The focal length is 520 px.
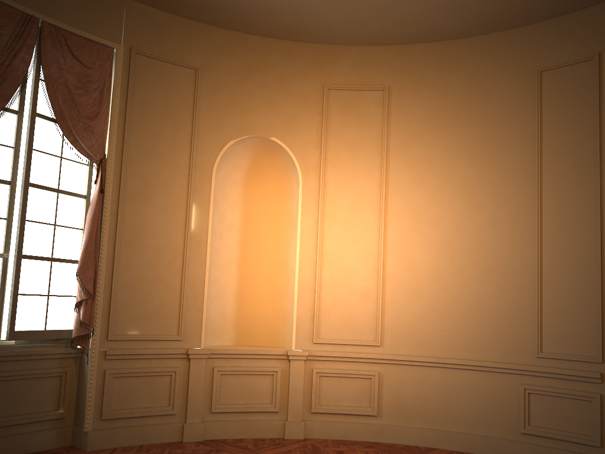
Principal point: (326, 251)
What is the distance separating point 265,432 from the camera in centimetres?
533

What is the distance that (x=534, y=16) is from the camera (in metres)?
5.14

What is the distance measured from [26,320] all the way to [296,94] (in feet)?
11.3

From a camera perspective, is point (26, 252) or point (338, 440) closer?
point (26, 252)

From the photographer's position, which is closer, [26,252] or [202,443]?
[26,252]

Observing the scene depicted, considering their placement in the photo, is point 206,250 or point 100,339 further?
point 206,250

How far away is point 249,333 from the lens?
586 cm

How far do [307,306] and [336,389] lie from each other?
0.92 meters

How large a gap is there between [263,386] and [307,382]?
1.51ft

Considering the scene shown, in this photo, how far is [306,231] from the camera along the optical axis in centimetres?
562

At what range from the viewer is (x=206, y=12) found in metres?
5.29

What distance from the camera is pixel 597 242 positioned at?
466cm

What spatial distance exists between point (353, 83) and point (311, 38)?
660mm

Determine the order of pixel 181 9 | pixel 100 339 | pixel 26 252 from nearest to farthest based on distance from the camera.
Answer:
1. pixel 26 252
2. pixel 100 339
3. pixel 181 9

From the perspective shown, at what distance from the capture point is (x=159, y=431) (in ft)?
16.4

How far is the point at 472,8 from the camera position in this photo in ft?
16.5

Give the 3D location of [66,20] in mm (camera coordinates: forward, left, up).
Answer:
(4693, 2331, 2066)

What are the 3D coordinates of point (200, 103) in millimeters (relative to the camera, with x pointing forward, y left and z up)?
(5431, 1307, 1534)

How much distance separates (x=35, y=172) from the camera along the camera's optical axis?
14.9 ft

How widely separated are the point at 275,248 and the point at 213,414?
187 cm

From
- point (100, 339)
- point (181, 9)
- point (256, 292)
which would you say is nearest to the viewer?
point (100, 339)

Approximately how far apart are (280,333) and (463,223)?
2.27 metres

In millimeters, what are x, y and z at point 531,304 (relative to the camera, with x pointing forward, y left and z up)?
(4984, -1948, -503)
